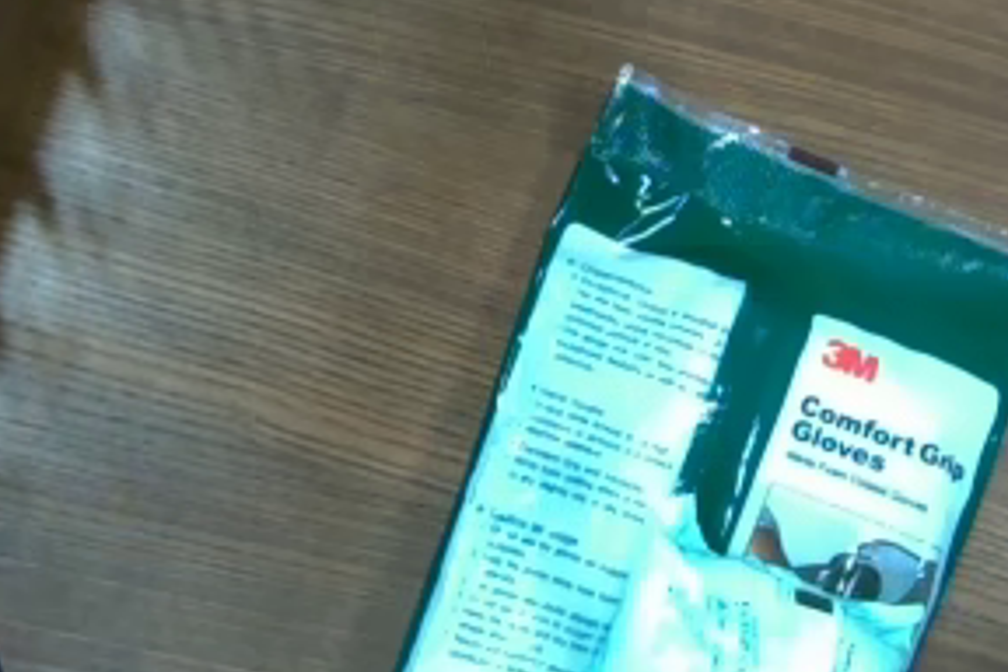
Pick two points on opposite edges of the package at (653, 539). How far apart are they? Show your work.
Real span ≈ 12.5 cm
Edges: (470, 475), (923, 634)
Apparent span = sqrt((923 - 470)^2 + (634 - 475)^2) = 480 px
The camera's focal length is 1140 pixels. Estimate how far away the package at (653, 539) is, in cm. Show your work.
Distance from the camera = focal length * real span / apparent span = 1140 * 12.5 / 480 = 29.7 cm
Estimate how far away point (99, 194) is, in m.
0.299
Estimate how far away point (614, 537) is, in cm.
29.0
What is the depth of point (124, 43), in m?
0.305
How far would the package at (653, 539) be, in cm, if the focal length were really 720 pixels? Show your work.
Distance from the camera = focal length * real span / apparent span = 720 * 12.5 / 480 = 18.8 cm
